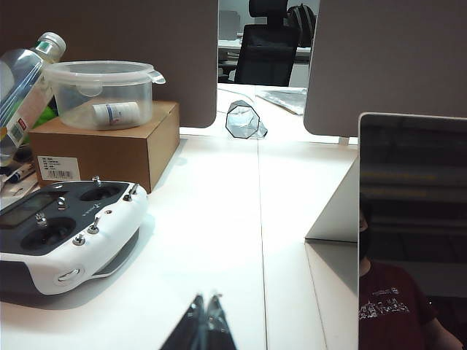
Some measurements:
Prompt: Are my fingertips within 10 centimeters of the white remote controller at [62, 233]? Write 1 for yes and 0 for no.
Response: 0

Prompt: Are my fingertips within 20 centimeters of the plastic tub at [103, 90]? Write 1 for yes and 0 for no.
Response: 0

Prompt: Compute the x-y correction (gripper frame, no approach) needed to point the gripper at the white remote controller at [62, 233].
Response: 16.2 centimeters left, then 9.8 centimeters down

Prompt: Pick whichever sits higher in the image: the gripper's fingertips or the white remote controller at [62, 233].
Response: the white remote controller at [62, 233]

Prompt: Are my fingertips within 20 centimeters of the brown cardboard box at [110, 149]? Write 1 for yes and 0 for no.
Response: 0

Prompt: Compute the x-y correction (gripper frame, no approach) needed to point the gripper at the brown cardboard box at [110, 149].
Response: 18.7 centimeters left, then 8.8 centimeters down

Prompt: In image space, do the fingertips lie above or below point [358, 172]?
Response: below

